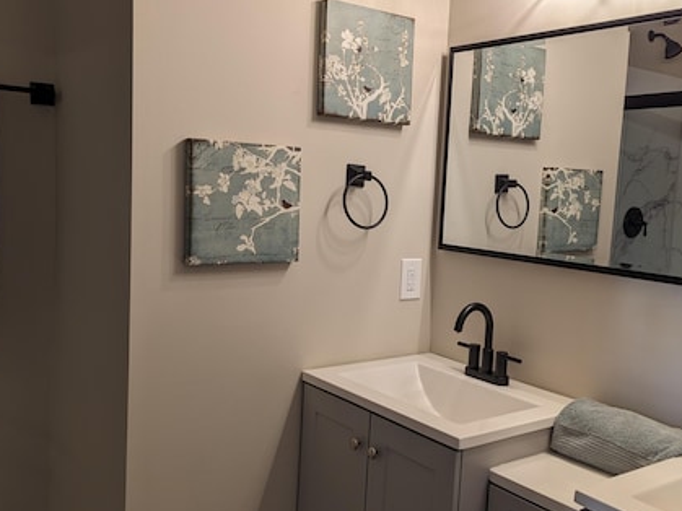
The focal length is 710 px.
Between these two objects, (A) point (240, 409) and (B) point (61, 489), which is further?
(B) point (61, 489)

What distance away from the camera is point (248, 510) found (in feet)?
6.86

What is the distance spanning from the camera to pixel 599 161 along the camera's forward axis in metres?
1.85

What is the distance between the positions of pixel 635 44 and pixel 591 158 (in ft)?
1.01

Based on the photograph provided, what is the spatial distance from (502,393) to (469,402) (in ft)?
0.41

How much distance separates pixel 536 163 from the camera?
2036 millimetres

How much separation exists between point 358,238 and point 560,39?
830mm

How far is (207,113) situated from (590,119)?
3.36ft

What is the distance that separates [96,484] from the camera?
2.08m

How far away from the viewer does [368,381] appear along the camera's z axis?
2131 mm

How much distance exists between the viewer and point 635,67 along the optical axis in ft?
5.75

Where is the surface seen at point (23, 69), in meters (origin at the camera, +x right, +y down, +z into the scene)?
(-1.01, -0.60, 2.36)

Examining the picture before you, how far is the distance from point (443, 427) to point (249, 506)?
75 cm

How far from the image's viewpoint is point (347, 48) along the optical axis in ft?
6.80

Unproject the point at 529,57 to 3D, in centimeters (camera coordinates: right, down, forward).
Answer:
(55, -58, 203)

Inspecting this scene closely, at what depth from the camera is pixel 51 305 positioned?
2.46m

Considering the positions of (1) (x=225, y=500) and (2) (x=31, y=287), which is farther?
(2) (x=31, y=287)

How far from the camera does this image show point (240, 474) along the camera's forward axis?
2060 millimetres

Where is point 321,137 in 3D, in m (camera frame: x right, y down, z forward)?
(-0.06, -0.35, 2.09)

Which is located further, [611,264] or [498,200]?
[498,200]

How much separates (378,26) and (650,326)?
1.16 m
